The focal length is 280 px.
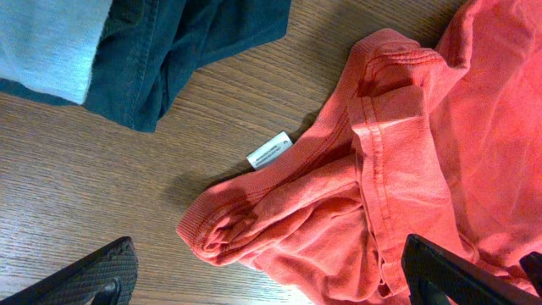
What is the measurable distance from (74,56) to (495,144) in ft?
0.96

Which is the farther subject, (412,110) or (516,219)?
(516,219)

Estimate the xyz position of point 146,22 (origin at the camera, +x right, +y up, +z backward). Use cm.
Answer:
(-5.8, 6.1, -12.6)

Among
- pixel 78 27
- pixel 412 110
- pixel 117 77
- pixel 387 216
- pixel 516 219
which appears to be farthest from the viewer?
pixel 516 219

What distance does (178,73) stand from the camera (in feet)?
0.50

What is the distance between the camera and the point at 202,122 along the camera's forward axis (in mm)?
185

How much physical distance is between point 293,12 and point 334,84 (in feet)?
0.18

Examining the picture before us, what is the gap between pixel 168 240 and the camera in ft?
0.67

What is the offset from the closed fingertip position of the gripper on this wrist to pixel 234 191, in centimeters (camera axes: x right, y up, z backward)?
(-2.6, 0.7, -10.0)

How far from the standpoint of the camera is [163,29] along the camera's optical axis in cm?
13.5

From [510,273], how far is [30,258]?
411 mm

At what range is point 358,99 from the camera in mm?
162

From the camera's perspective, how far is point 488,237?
256 millimetres

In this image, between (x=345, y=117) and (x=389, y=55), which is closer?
(x=389, y=55)

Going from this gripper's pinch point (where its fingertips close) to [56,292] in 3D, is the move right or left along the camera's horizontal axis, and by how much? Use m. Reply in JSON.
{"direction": "left", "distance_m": 0.048}

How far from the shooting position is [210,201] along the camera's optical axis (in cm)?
19.4

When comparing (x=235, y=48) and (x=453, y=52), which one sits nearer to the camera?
(x=235, y=48)

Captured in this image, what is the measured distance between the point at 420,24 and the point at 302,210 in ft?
0.52

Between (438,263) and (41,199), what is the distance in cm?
22.2

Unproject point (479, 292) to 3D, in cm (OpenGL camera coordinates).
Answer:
(4.7, -3.1, -6.1)

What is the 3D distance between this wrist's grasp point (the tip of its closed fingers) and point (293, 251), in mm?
115

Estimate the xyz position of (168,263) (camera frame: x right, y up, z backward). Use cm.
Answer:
(-7.9, -8.5, -20.9)

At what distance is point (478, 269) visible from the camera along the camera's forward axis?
68 mm

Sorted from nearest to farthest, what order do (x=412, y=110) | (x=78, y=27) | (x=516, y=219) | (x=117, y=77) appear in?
(x=78, y=27)
(x=117, y=77)
(x=412, y=110)
(x=516, y=219)

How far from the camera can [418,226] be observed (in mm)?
191

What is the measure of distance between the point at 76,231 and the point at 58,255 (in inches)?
0.89

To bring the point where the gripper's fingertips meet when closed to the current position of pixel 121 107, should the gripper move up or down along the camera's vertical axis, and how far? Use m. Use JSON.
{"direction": "up", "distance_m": 0.058}
